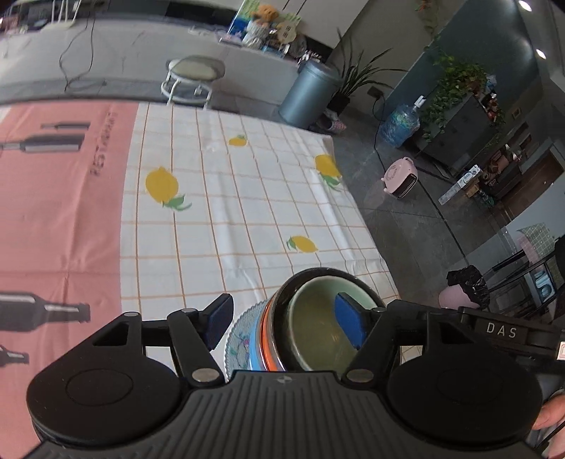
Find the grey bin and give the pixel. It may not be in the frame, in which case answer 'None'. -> x=308, y=93
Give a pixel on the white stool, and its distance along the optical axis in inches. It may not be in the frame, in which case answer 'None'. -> x=194, y=76, 38.7 inches
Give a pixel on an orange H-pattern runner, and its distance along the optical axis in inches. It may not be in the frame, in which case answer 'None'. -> None
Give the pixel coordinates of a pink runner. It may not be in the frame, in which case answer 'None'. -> x=59, y=218
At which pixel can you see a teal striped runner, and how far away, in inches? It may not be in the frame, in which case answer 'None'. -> None
